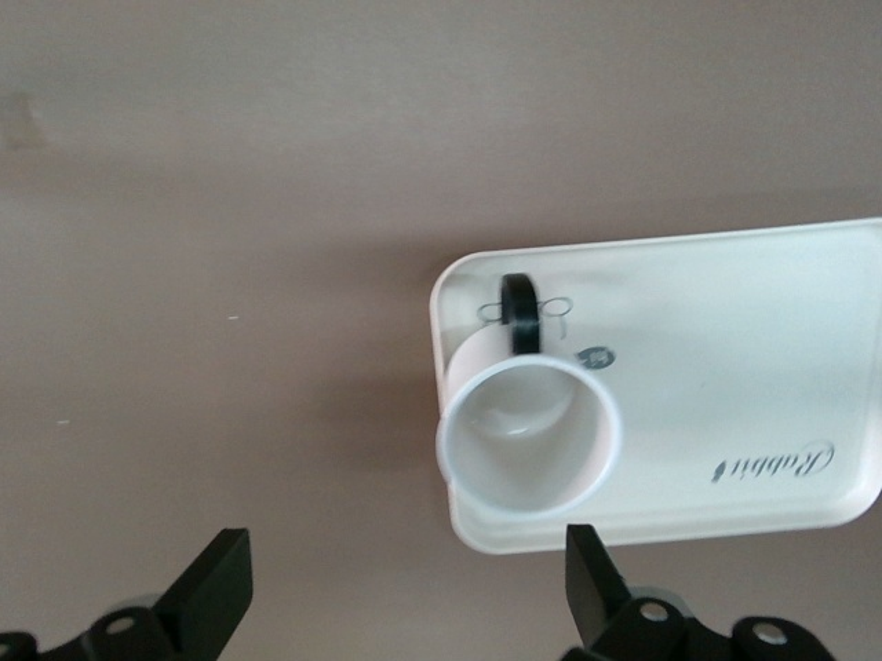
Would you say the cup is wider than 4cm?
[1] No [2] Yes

2

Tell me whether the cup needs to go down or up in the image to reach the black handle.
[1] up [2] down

1

